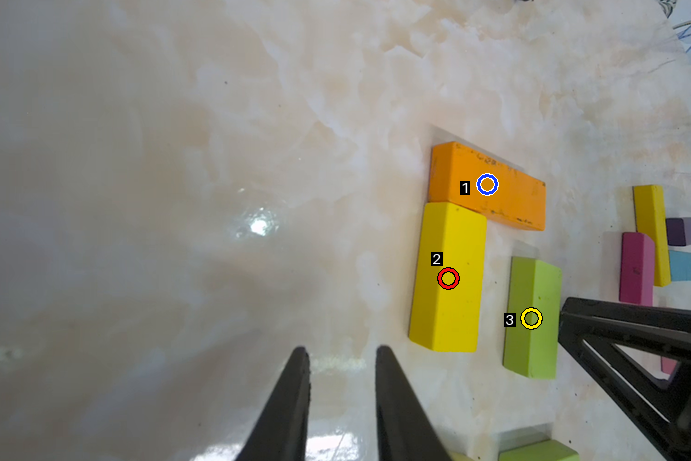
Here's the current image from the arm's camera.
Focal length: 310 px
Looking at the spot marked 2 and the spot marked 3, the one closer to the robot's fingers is the spot marked 2.
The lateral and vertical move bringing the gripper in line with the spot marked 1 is 73 millimeters to the right and 20 millimeters up.
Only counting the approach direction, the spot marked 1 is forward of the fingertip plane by 80 millimeters.
